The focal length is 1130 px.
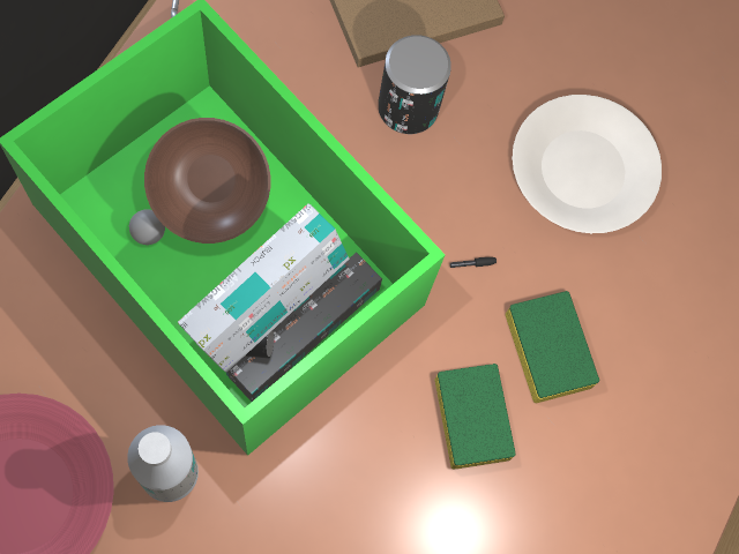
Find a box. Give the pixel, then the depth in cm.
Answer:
(308, 326), 122.2 cm

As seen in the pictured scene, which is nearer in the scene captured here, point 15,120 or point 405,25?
point 405,25

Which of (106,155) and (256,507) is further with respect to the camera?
(106,155)

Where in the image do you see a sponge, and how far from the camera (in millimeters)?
(475, 416), 1217 millimeters

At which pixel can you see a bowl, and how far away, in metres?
(207, 180), 1.253 metres

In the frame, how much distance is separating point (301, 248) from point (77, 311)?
30.0 cm

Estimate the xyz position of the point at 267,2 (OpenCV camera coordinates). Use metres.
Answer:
(-0.126, -0.338, 1.396)

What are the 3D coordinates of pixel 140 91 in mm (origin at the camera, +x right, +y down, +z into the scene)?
(-251, -203, 1239)

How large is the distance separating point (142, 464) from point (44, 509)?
0.169 meters

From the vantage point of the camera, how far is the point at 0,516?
117.3 cm

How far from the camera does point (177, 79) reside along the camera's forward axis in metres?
1.278

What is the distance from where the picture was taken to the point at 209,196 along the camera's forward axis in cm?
125.6

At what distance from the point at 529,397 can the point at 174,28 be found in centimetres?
55.4

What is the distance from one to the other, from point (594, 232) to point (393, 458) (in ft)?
1.146

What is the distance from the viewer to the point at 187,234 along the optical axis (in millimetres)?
1225

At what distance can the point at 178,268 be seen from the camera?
4.182ft

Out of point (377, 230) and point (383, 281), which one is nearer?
point (377, 230)

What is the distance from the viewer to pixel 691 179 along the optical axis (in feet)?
4.468

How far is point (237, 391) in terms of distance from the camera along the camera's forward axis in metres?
1.234

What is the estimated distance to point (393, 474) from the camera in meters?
1.221
